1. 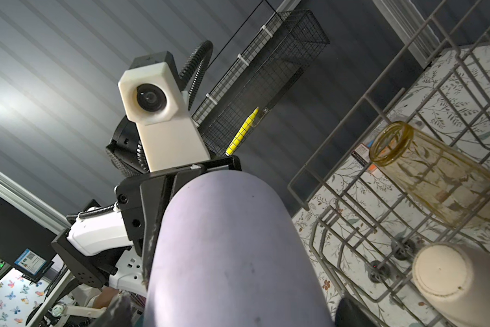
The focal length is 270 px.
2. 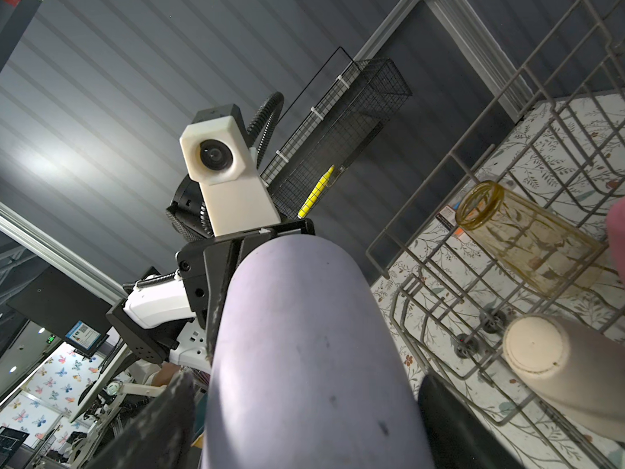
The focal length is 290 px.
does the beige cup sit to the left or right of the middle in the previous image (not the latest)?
Right.
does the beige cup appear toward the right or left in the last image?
Right.
